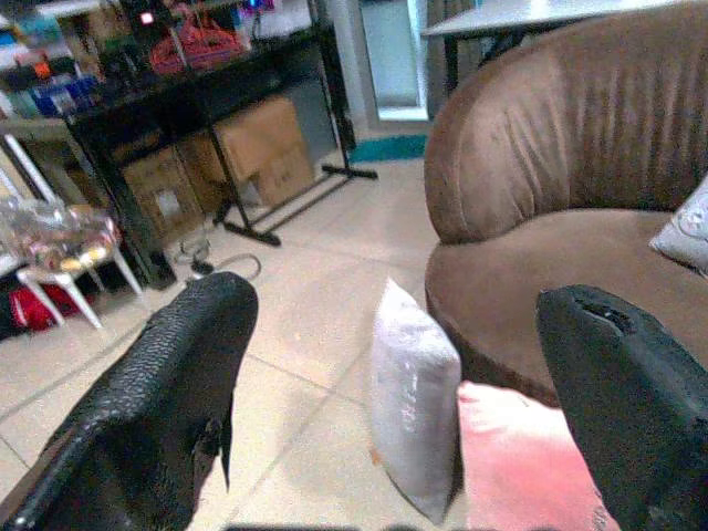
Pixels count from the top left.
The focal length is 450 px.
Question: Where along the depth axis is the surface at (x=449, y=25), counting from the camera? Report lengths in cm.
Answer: 130

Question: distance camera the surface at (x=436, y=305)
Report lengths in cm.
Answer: 89

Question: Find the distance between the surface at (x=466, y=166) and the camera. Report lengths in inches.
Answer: 36

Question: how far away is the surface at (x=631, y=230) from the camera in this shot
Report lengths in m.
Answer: 0.90

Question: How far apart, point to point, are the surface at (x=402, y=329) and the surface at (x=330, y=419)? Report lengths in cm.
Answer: 45

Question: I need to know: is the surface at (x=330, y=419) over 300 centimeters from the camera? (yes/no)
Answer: no

